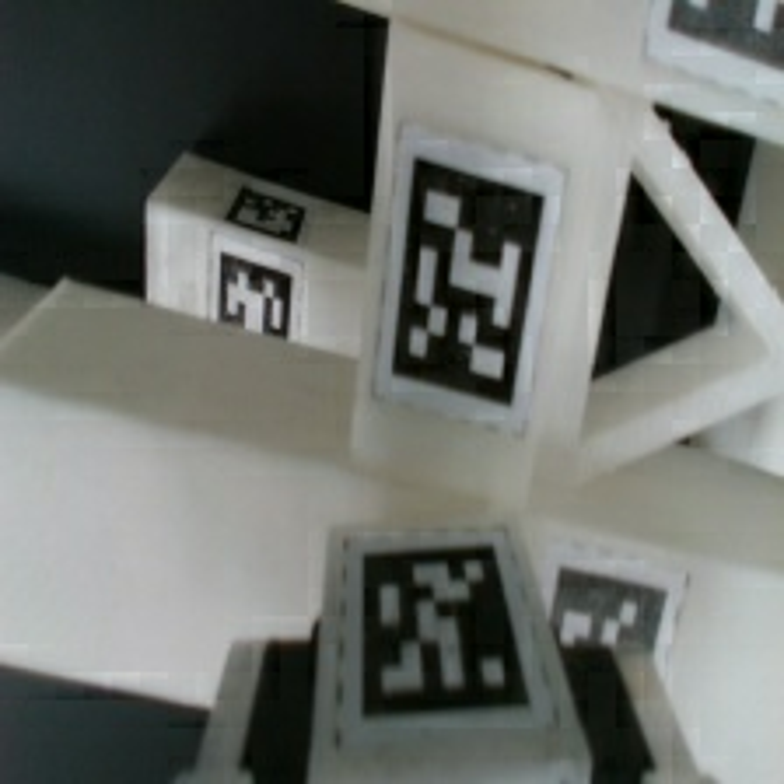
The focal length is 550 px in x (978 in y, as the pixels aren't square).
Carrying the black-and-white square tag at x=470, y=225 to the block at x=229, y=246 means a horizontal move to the left in the frame.
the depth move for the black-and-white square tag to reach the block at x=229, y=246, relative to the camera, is farther
